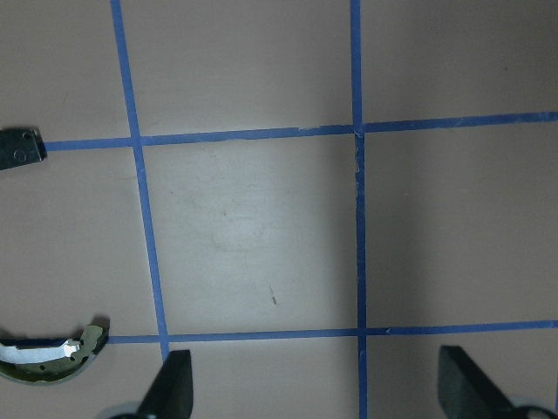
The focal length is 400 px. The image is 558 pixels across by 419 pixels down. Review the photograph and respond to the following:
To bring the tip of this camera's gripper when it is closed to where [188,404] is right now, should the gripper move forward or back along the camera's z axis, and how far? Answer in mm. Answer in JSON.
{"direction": "back", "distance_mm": 21}

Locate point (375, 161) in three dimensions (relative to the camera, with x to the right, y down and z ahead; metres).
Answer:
(0.101, -0.054, 0.436)

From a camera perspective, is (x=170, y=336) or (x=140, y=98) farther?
(x=170, y=336)

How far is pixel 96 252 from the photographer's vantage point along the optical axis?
473 millimetres

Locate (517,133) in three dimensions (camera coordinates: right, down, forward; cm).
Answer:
(24.8, -8.2, 42.3)

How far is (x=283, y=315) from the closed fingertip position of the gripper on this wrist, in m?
0.33

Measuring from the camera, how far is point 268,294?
1.566 ft

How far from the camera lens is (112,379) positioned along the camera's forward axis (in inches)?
20.18

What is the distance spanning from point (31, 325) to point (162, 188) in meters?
0.25

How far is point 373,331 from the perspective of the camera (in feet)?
1.59

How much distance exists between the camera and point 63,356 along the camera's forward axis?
478mm

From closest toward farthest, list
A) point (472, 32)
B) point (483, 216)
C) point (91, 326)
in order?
point (472, 32) < point (483, 216) < point (91, 326)

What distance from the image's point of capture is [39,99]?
43.4 centimetres

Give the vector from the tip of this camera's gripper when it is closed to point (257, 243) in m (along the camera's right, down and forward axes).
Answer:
(-0.040, -0.021, 0.302)

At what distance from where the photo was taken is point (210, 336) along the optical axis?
1.619 feet

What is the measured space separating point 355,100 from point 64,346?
17.16 inches

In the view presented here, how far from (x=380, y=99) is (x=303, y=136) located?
88mm

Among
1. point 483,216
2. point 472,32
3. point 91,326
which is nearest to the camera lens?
point 472,32

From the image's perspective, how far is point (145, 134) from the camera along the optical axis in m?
0.44

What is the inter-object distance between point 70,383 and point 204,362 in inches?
7.03

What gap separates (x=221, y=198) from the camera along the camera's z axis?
17.80 inches

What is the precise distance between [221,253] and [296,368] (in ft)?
0.56

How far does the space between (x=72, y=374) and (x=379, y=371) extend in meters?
0.37

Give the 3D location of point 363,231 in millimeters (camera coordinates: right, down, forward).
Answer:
(92, 23, 455)

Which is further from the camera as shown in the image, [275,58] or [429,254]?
[429,254]

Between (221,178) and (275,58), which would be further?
(221,178)

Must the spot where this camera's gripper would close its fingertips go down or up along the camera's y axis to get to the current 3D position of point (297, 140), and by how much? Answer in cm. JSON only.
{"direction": "up", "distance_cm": 13.3}
